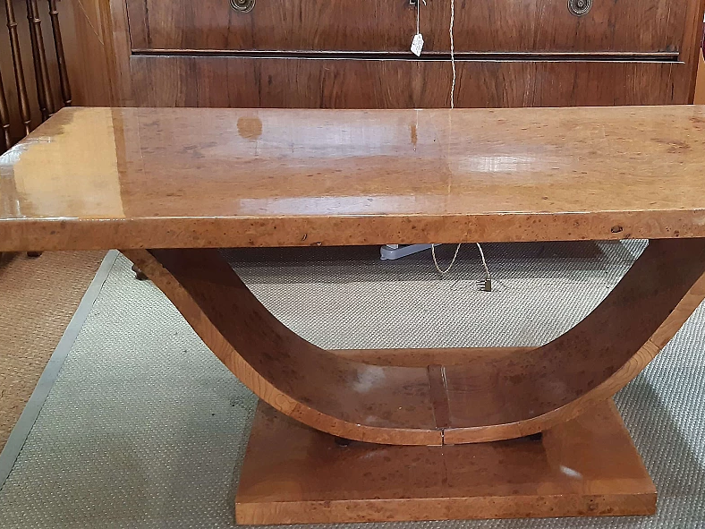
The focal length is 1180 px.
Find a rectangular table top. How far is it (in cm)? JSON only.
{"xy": [416, 177], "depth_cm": 233.5}
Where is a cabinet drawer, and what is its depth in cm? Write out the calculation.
Location: (401, 82)
Edge pixels: (135, 82), (693, 82)
Span in the image = 693 - 135 = 558 px
Physical span ≈ 161.3 cm
Depth = focal length * physical span / span in the image = 1180 * 161.3 / 558 = 341.1 cm
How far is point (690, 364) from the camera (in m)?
3.107
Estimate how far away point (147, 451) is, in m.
2.709
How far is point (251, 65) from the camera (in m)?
3.322
